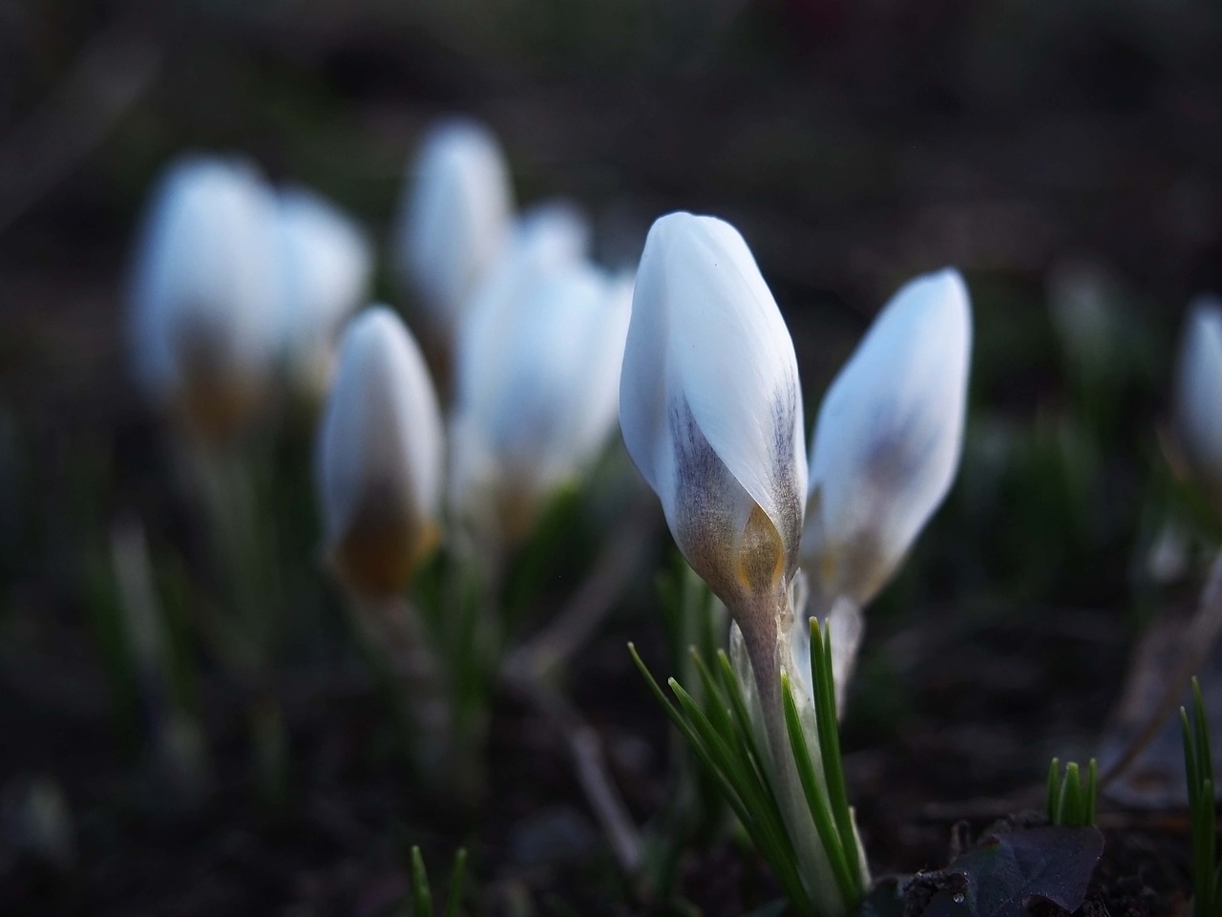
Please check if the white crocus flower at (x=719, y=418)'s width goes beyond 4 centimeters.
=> No
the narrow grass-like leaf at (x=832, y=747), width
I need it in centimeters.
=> 0.2 centimeters
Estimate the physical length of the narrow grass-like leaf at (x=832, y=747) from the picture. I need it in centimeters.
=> 3.7 centimeters
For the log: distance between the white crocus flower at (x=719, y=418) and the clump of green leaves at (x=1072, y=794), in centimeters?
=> 6.9 centimeters
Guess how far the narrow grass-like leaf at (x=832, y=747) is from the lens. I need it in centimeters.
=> 23.7 centimeters
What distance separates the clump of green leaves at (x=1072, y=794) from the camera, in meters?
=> 0.243 meters
